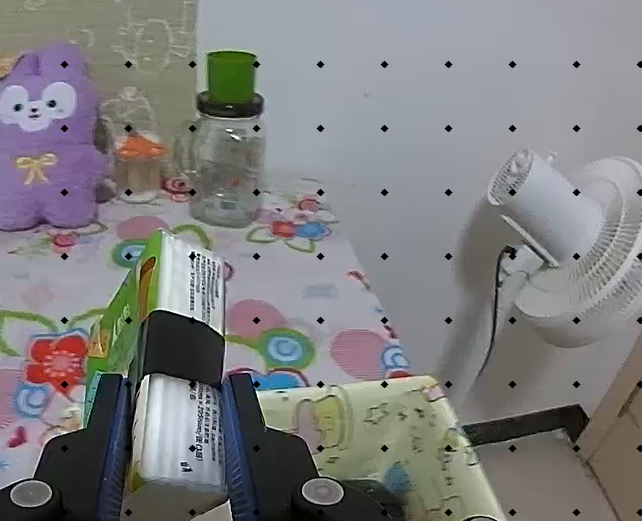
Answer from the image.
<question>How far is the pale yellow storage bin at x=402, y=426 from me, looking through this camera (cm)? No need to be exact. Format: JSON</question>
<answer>{"estimate_cm": 29}</answer>
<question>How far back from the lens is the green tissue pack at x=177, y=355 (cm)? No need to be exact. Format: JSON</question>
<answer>{"estimate_cm": 11}</answer>
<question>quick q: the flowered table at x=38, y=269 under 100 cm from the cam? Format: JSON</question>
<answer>{"estimate": true}</answer>
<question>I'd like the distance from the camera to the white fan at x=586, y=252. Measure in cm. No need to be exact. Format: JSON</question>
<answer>{"estimate_cm": 67}</answer>
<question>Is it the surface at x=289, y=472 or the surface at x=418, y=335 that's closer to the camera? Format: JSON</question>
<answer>{"estimate": "surface at x=289, y=472"}</answer>
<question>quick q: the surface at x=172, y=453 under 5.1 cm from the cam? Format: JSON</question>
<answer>{"estimate": false}</answer>
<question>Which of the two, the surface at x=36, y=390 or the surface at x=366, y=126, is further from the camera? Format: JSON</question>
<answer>{"estimate": "surface at x=366, y=126"}</answer>
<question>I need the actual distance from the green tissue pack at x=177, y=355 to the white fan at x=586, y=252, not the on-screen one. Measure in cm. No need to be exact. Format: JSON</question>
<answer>{"estimate_cm": 68}</answer>
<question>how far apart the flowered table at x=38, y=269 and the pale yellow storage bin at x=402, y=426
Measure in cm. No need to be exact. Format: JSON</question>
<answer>{"estimate_cm": 37}</answer>
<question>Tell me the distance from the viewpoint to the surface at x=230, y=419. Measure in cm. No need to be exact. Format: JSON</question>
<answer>{"estimate_cm": 10}</answer>
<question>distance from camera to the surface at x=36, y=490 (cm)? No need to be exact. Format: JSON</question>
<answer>{"estimate_cm": 7}</answer>
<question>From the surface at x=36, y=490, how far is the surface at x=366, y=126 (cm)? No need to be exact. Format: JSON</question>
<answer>{"estimate_cm": 69}</answer>
